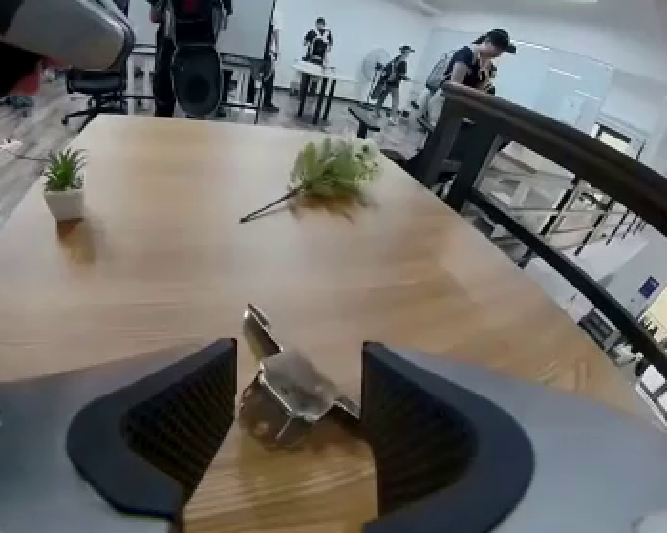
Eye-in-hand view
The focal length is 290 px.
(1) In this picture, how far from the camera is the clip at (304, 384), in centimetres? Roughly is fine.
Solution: 22 cm.
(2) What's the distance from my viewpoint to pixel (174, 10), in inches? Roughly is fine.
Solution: That's 44 in.
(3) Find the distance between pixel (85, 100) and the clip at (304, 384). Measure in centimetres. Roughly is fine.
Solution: I get 482 cm.
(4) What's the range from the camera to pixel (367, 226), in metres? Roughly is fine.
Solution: It's about 0.49 m away.
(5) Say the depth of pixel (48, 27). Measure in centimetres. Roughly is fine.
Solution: That's 5 cm.
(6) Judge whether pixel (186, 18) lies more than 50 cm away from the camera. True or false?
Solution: True
